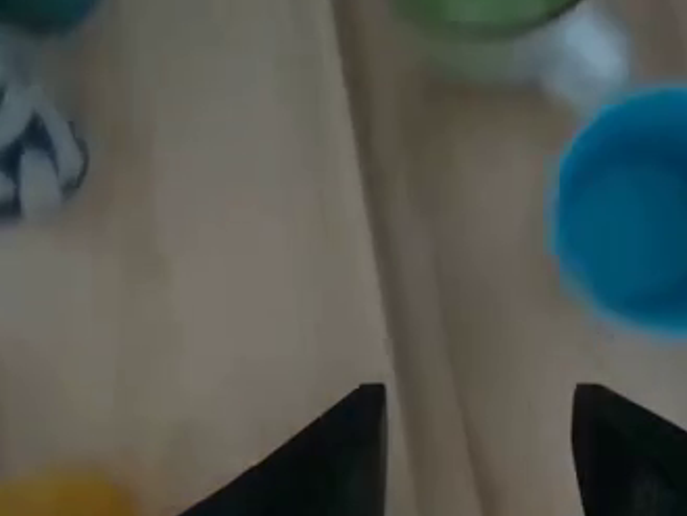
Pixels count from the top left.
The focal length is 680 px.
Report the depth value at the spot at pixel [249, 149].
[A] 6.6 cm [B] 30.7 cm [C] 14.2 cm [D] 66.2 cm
[B] 30.7 cm
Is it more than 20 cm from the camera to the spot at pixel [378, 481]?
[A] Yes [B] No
[B] No
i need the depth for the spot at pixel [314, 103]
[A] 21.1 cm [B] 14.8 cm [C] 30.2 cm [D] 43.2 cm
[C] 30.2 cm
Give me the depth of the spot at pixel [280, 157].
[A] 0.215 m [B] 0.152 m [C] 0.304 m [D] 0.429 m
[C] 0.304 m
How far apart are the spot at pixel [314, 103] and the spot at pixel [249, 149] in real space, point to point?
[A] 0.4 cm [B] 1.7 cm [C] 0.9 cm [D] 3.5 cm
[D] 3.5 cm
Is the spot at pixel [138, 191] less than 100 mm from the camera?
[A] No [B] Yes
[A] No
